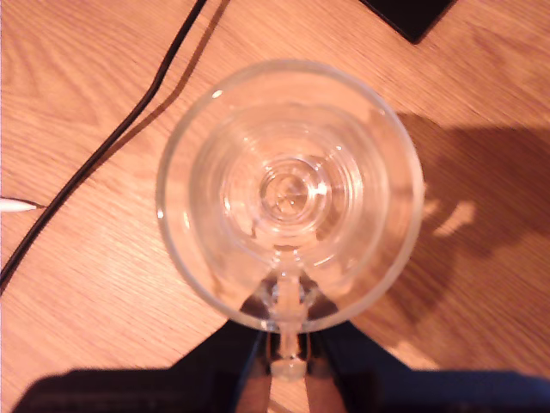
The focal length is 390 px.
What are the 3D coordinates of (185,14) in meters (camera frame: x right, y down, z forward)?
(-0.053, -0.108, 0.221)

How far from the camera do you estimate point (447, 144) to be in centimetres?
20.8

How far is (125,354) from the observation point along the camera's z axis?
21.9 centimetres

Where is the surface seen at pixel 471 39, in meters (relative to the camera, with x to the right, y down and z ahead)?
(0.101, -0.089, 0.208)

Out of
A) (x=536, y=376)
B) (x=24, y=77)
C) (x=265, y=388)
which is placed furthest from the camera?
(x=24, y=77)

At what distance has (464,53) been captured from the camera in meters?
0.21

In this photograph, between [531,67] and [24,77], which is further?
[24,77]

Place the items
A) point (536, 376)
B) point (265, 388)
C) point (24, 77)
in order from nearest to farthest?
1. point (265, 388)
2. point (536, 376)
3. point (24, 77)

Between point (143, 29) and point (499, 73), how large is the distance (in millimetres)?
196

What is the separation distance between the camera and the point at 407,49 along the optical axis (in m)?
0.21

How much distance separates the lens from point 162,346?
0.712 feet

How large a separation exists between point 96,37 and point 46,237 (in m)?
0.12

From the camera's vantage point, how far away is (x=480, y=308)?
0.669 feet

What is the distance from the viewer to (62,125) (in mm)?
225

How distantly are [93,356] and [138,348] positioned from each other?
2.7cm

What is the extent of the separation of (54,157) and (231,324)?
18.2 cm

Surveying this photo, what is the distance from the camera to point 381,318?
0.21m

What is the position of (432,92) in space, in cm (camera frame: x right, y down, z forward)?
(8.1, -6.1, 20.9)

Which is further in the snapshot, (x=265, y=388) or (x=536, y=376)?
(x=536, y=376)

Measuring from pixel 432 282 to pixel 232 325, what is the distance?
14.3cm

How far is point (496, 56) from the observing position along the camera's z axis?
0.21 m

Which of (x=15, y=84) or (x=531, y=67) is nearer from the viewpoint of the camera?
(x=531, y=67)

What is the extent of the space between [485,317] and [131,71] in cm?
23.4
